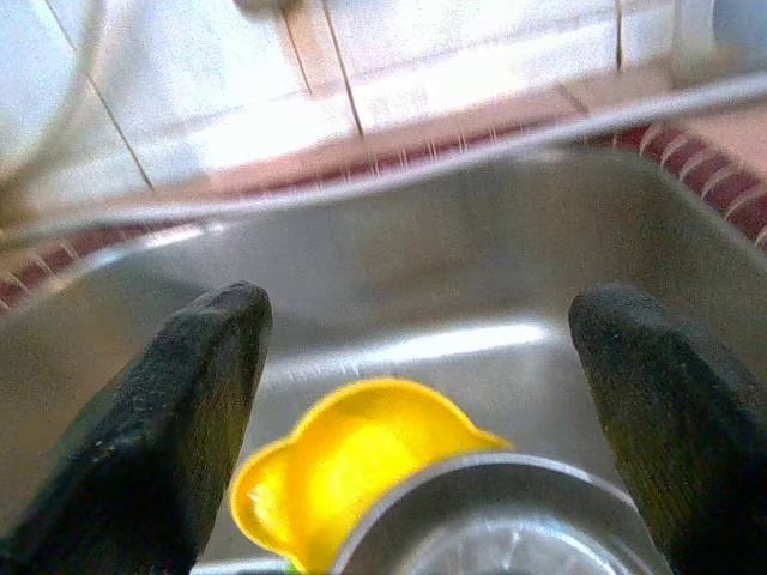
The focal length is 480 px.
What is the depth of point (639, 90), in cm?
28.7
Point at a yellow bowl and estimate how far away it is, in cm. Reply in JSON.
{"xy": [349, 461], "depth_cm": 26.6}
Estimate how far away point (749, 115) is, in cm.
22.4
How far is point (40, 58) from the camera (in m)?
0.353
